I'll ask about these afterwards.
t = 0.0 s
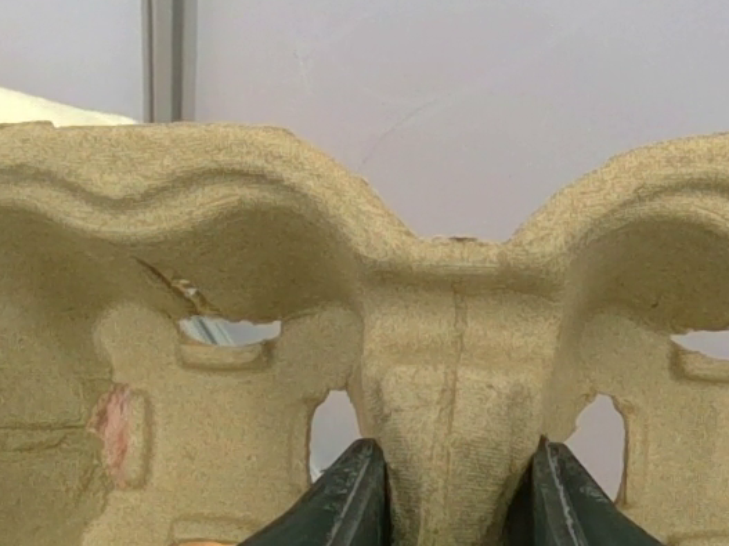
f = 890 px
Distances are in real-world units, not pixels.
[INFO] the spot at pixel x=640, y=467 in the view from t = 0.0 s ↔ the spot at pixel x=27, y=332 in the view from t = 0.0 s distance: 122 mm.
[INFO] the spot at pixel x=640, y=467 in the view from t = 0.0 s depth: 170 mm.
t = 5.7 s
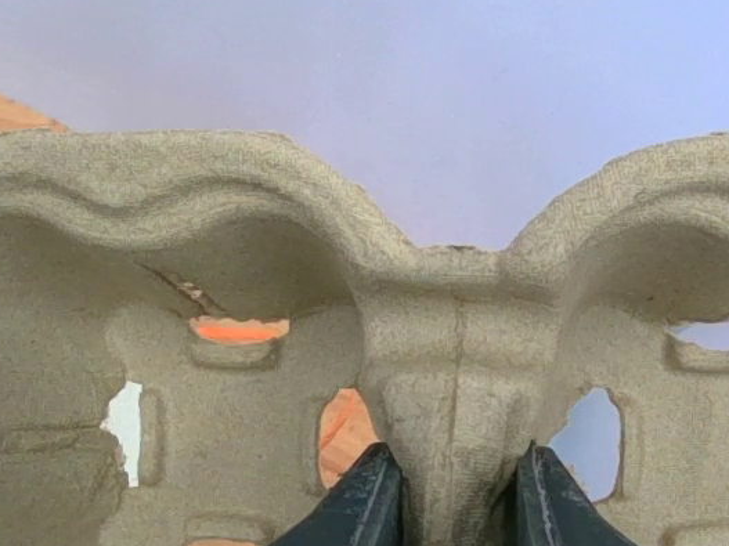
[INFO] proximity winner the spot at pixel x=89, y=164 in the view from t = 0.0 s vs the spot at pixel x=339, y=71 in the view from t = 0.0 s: The spot at pixel x=89, y=164 in the view from t = 0.0 s.
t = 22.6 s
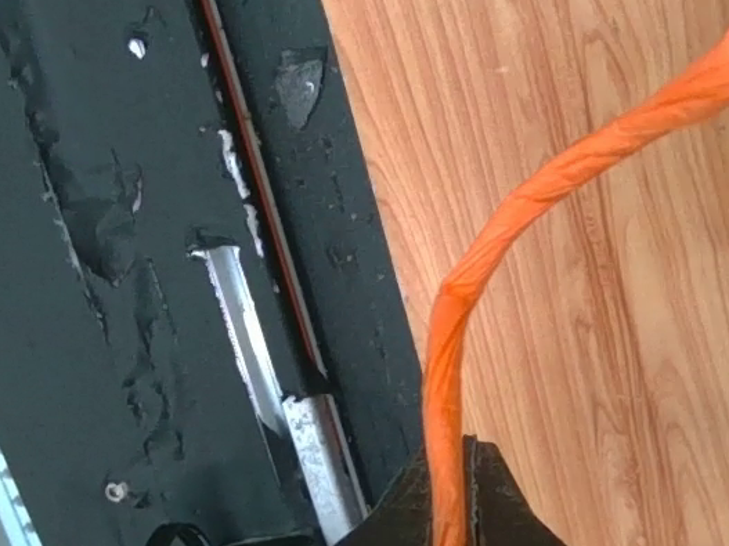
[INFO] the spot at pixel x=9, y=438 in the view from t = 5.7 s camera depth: 173 mm.
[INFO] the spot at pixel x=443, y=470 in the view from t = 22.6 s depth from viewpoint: 122 mm.
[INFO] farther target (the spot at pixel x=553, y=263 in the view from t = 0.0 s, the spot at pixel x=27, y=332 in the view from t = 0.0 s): The spot at pixel x=27, y=332 in the view from t = 0.0 s.
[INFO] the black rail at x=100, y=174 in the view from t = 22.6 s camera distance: 298 mm.
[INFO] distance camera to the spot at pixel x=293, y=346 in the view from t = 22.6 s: 299 mm.
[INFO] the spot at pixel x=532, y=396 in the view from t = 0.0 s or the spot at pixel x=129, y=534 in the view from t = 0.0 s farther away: The spot at pixel x=129, y=534 in the view from t = 0.0 s.
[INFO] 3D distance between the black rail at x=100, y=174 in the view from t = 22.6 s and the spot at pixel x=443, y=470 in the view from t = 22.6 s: 208 mm.
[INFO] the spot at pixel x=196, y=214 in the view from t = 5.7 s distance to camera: 145 mm.
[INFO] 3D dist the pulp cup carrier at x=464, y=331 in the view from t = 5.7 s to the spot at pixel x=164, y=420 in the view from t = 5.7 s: 87 mm.
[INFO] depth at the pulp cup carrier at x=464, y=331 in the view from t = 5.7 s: 129 mm.
